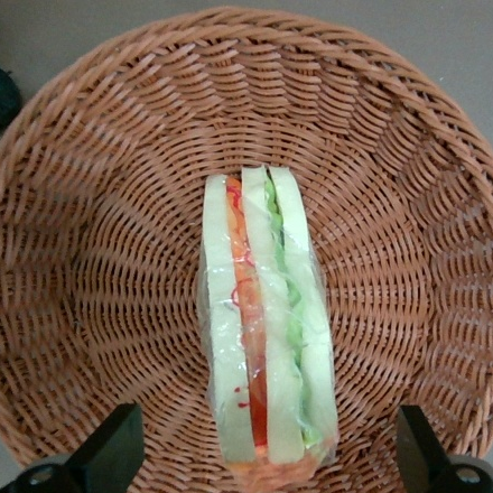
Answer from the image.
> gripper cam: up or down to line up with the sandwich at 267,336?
up
